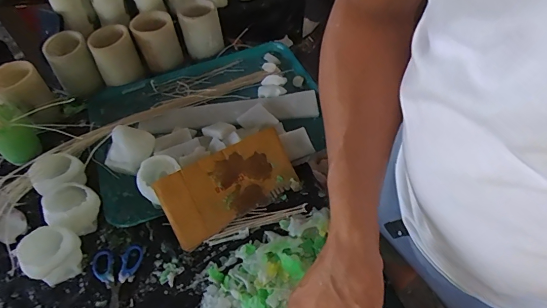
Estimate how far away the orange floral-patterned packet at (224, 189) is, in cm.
63.8
